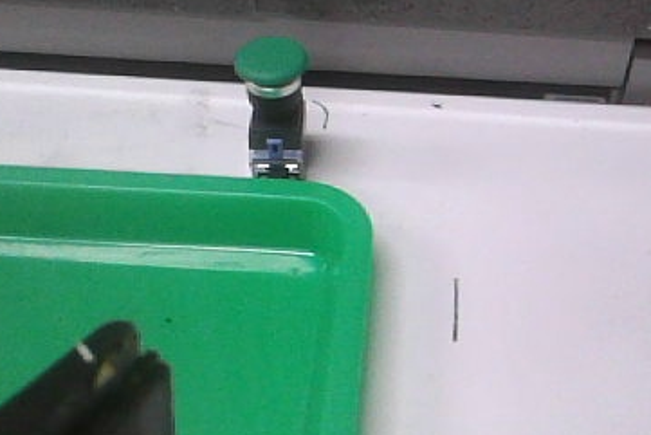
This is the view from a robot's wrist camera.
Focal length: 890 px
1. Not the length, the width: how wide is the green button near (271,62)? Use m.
0.037
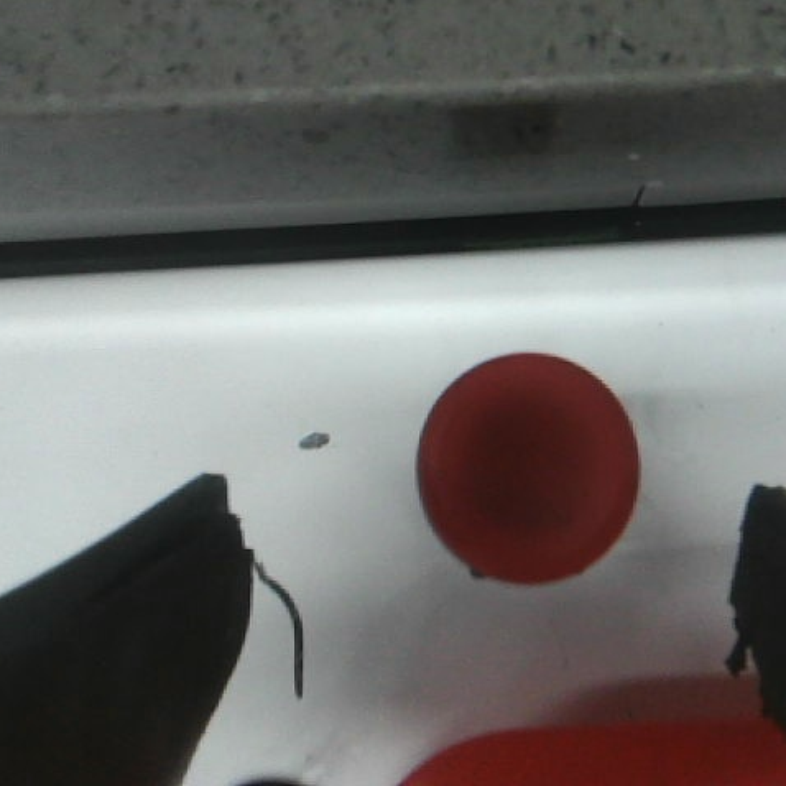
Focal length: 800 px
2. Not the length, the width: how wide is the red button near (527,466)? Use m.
0.038
